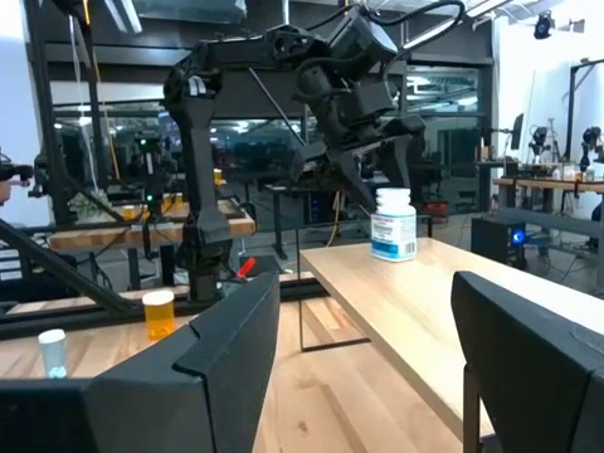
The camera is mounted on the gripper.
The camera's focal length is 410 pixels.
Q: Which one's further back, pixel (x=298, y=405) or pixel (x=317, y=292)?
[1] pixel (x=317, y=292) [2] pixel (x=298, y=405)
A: 1
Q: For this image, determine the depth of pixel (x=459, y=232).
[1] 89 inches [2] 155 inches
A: 2
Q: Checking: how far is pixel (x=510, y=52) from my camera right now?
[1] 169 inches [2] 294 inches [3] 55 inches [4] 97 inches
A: 1
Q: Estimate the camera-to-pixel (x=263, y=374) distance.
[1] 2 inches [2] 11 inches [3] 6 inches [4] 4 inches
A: 4
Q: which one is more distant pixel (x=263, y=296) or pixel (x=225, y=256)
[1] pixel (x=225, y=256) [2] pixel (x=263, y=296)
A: 1
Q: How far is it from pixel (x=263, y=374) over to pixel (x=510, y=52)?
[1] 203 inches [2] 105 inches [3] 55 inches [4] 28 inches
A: 1
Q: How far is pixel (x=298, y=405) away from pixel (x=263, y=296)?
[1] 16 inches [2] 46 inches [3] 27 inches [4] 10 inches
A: 1
